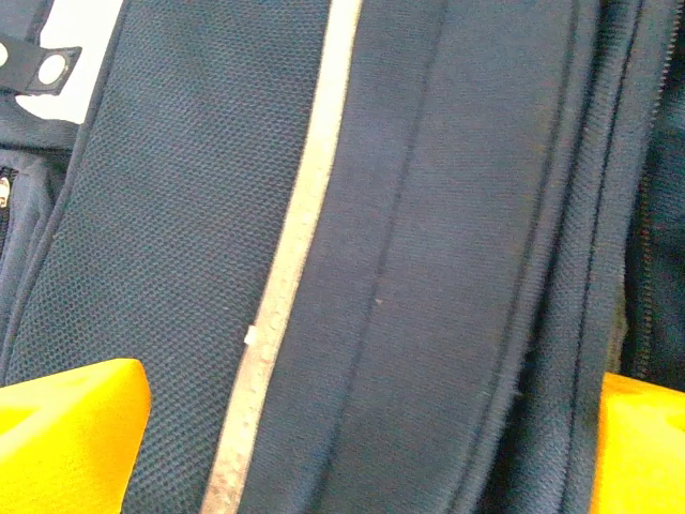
Q1. Measure the straight-line distance from point (118, 49) to point (86, 61). (Unit: cm)
A1. 3.5

Q2. Give the depth of point (182, 377) relative to the camera. (Unit: cm)
A2. 12.2

Q3. how much further back is point (86, 61) compared to point (250, 427)
(Unit: cm)
A3. 6.6

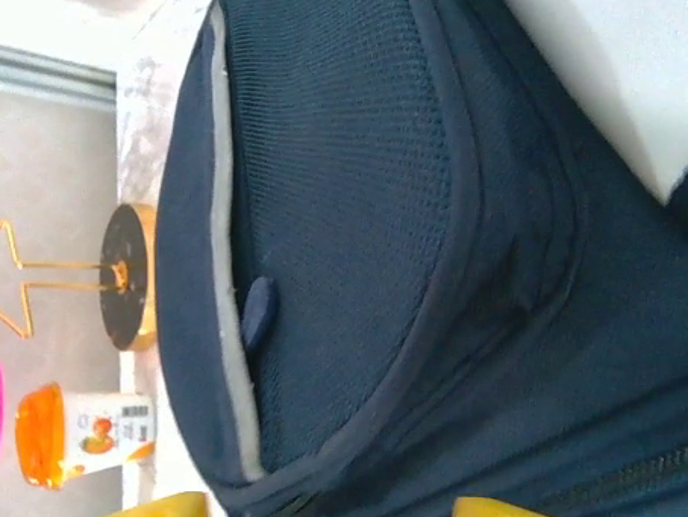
Q4. Measure the straight-line distance from point (20, 376) to point (243, 466). (Unit: cm)
A4. 61.2

Q5. Give the depth of point (228, 396) relative to the camera. (Unit: cm)
A5. 16.9

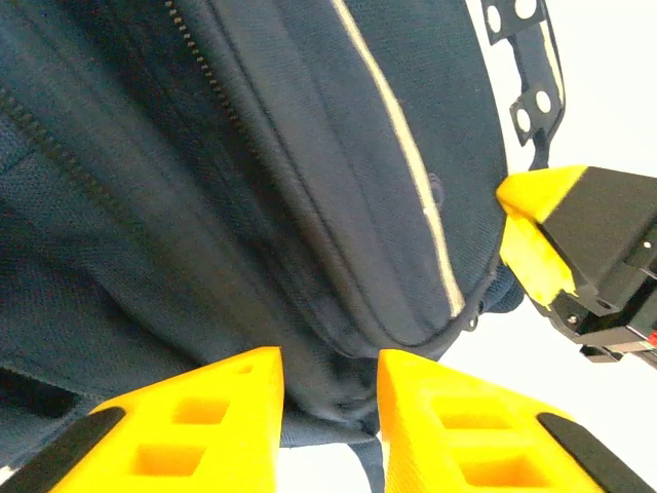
Q6. Measure the straight-line distance from point (608, 251) to point (594, 306). (Unit: cm)
A6. 2.5

Q7. Give the depth of point (632, 264) relative to the camera. (Unit: cm)
A7. 16.4

